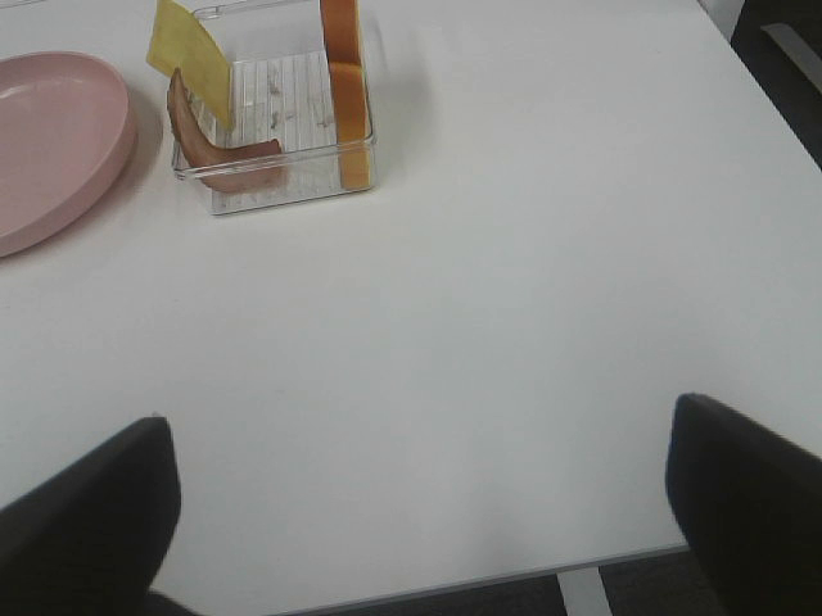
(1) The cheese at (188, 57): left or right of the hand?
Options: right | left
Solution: left
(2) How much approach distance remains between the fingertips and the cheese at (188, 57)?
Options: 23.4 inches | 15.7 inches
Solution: 15.7 inches
